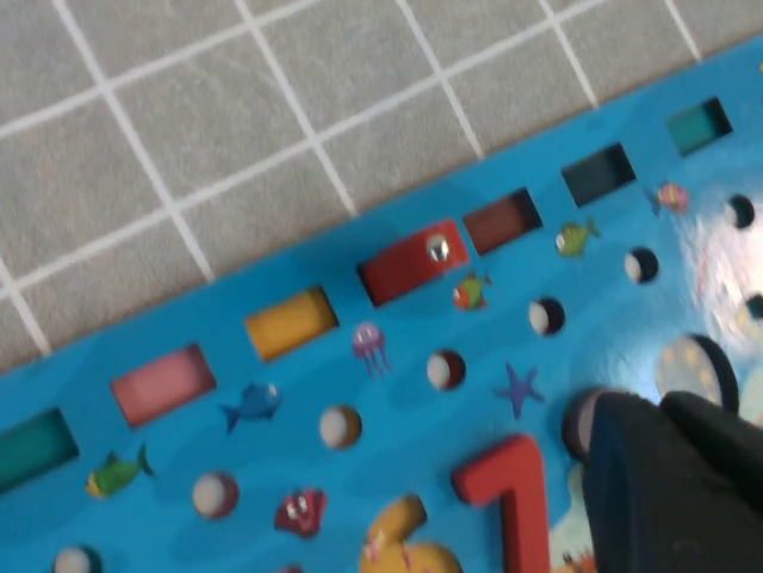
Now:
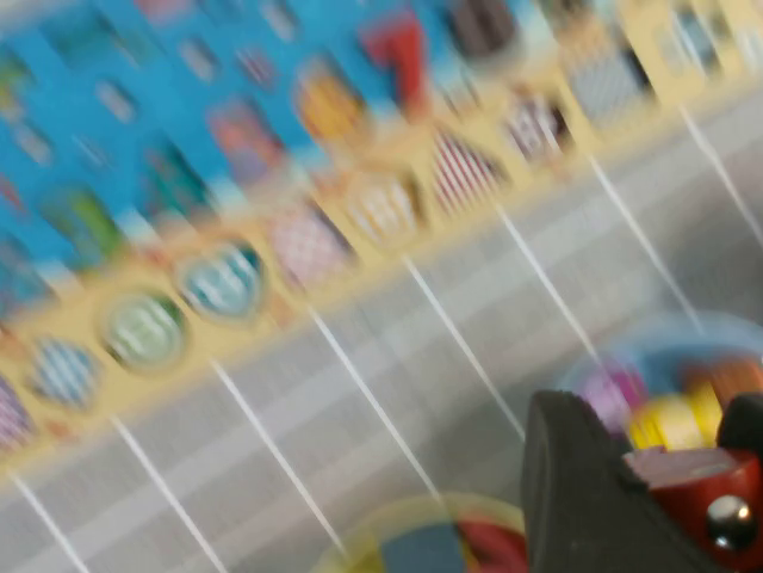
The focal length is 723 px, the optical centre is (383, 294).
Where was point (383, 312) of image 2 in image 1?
out of view
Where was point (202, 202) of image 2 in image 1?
out of view
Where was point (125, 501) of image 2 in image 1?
out of view
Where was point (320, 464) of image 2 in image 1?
out of view
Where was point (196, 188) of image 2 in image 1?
out of view
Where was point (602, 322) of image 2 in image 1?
out of view
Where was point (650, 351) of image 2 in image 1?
out of view
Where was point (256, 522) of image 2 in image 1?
out of view
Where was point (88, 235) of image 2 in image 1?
out of view
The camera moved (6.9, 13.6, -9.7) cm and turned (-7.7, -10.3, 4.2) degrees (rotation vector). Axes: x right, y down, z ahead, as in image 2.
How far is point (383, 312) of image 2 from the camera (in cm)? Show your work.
Same point in image 1: out of view, so can't triangulate
Depth by eye ≈ 33.1 cm
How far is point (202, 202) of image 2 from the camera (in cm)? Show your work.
Same point in image 1: out of view, so can't triangulate
Depth by eye ≈ 32.7 cm
